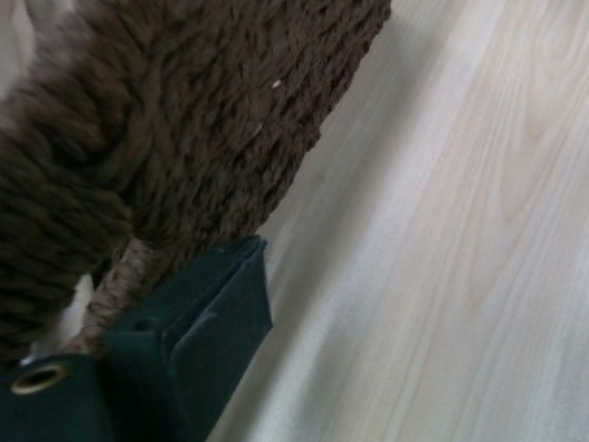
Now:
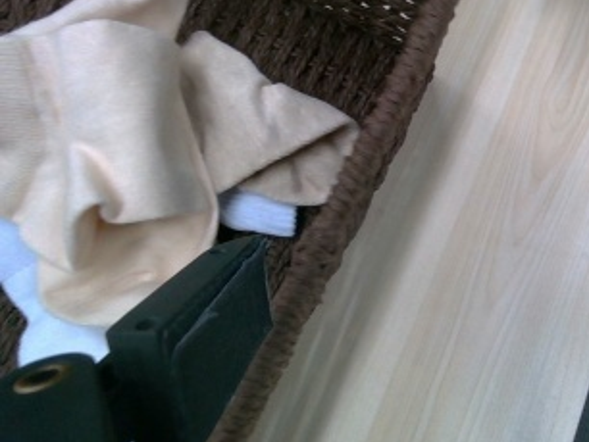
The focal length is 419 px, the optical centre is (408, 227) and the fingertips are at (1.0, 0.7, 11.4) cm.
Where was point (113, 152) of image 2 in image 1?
out of view
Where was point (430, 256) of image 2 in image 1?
[387, 237]
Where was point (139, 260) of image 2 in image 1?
out of view
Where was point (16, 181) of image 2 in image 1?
out of view
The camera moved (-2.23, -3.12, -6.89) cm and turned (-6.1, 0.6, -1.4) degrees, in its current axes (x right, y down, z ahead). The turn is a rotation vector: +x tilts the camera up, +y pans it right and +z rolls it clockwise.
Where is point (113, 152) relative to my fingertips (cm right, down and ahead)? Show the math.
Same point in image 1: out of view, so can't triangulate
Depth ≈ 16.4 cm
Right of the camera ≈ -11.7 cm
Down from the camera ≈ -3.0 cm
From the fingertips = (right, down, depth) - fingertips = (-11.7, -3.0, 16.4) - (1.0, 0.7, 11.4) = (-12.7, -3.7, 5.0) cm
Between the fingers? no
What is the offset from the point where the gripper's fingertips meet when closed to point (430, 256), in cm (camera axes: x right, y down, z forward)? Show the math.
Same point in image 1: (387, 237)
Lens distortion: small
Without the rotation = (387, 237) rotated by (6.1, -0.6, 1.4) degrees = (383, 192)
Shift in y = 192 - 256 = -64 px
Pixels from centre = 192 - 227 = -35 px
Depth = (focal length * move down - pixels from centre * move ahead) / shift = (419 * (-3.12) - (-35) * (-6.89)) / (-64) = (-1307.28 - 241.15) / (-64) = -1548.43 / (-64) = 24.2 cm
Right of the camera = (x - centre x) * depth / focal length = (430 - 408) * 24.2 / 419 = 1.3 cm
Down from the camera = (y - centre y) * depth / focal length = (256 - 227) * 24.2 / 419 = 1.7 cm
From the fingertips = (right, down, depth) - fingertips = (1.3, 1.7, 24.2) - (1.0, 0.7, 11.4) = (0.3, 1.0, 12.8) cm
Between the fingers? no
